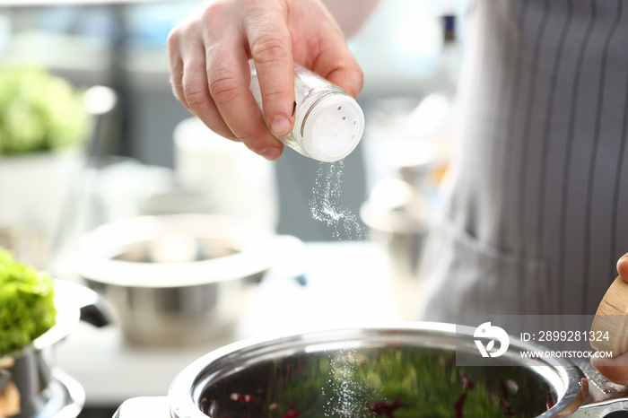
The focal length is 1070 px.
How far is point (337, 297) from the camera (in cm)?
139.4
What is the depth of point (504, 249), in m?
0.981
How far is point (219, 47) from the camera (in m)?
0.721
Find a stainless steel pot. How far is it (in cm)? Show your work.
Location: (177, 274)
Opposite edges: (87, 283), (283, 256)
Size in pixels = √((283 − 87)² + (283 − 256)²) = 198 px
True size ≈ 21.9 cm
Distance from the camera = focal length × true size ÷ size in pixels = 1070 × 21.9 ÷ 198 = 118.3 cm
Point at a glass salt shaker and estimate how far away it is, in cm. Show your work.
Location: (319, 117)
Opposite edges: (250, 60), (353, 149)
Size in pixels = √((353 − 250)² + (149 − 60)²) = 136 px
True size ≈ 8.7 cm
Distance from the camera = focal length × true size ÷ size in pixels = 1070 × 8.7 ÷ 136 = 68.4 cm
